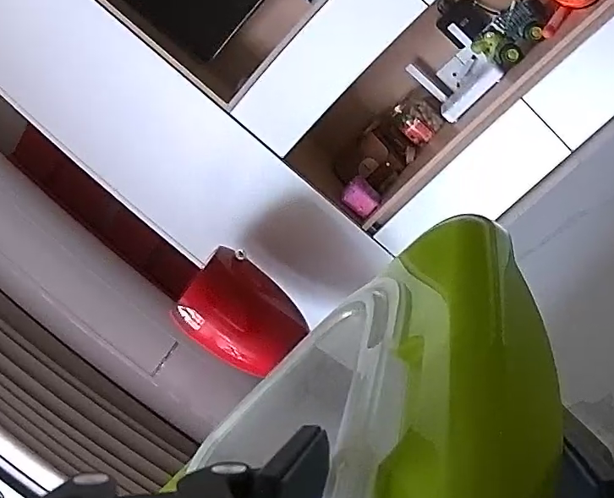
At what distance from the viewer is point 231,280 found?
1.706m

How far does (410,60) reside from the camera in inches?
77.12

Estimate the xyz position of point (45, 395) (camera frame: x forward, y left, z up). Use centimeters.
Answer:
(191.7, 89.2, -45.7)

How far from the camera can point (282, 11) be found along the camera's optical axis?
71.87 inches

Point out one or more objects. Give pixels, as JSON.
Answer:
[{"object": "tray", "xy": [474, 417]}, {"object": "clear lid", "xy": [297, 392]}]

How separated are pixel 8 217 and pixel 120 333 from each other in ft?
1.861

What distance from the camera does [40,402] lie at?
6.207 feet

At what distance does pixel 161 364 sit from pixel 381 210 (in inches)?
35.92

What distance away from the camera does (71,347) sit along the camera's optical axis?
2.091m

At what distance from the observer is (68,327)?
2.047 m

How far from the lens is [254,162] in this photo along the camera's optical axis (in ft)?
6.095

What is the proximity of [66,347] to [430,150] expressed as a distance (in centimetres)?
140.7

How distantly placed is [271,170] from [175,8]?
607mm

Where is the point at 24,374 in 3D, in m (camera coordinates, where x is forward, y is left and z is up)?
(1.916, 0.967, -0.391)

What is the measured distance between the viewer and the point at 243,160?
6.103 feet
